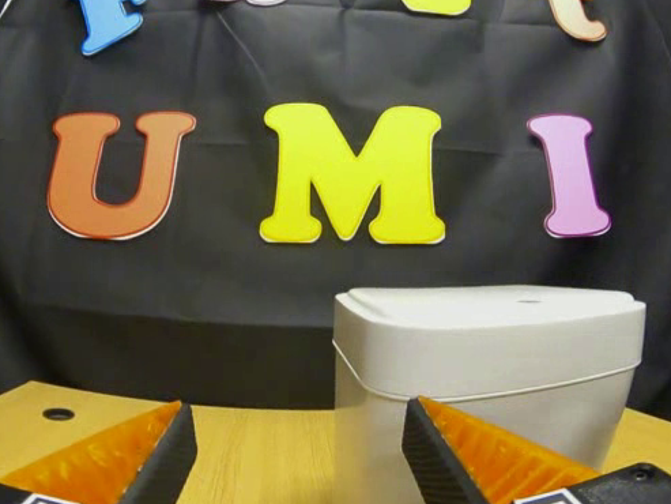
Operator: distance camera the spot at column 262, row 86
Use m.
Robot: about 0.771 m
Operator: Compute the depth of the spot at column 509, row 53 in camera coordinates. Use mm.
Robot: about 824 mm
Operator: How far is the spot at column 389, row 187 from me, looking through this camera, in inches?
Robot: about 30.3 in
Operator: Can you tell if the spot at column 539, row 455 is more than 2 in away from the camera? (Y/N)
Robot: Y
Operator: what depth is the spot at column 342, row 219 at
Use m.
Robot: about 0.754 m
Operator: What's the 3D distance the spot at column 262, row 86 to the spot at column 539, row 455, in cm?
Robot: about 81.7 cm
